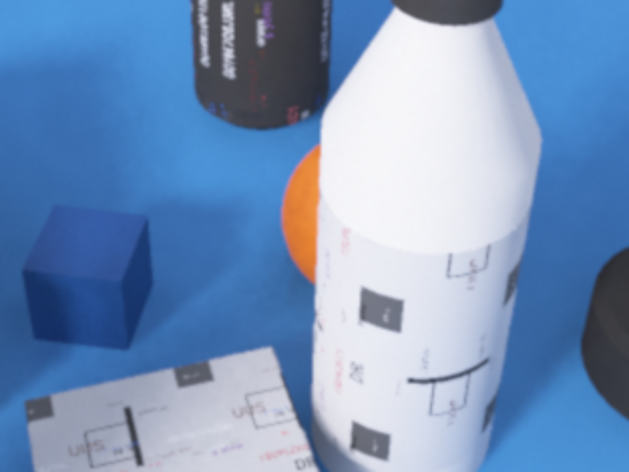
**Question:** As seen in the photo, which lies farther from the camera: the surface at (525,300) or the surface at (69,79)? Tell me briefly.
**Answer:** My answer is the surface at (69,79).

**Question:** Camera-to-surface at (384,350) range? Report lengths in cm. Tell me briefly.
**Answer:** The depth is 35.2 cm.

**Question:** I want to know how far the surface at (461,338) is from the camera. Report lengths in cm. Tell me briefly.
**Answer:** I'd estimate 34.9 cm.

